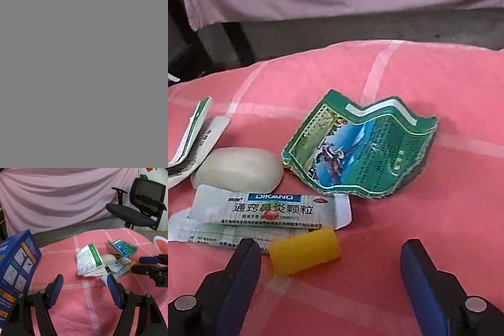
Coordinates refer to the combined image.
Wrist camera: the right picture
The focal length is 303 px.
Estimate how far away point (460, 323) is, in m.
0.068
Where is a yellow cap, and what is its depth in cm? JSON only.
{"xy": [304, 252], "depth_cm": 12.2}
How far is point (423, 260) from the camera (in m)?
0.096
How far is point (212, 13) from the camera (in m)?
0.968
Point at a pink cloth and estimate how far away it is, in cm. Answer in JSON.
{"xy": [501, 183], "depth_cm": 12.9}
